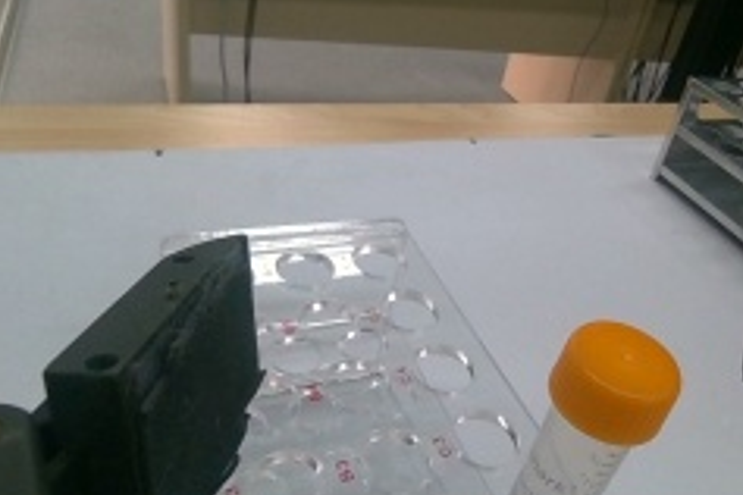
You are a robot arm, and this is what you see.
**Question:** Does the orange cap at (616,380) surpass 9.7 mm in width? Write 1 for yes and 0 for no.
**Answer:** 1

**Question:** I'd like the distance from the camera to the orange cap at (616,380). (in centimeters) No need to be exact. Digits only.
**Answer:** 11

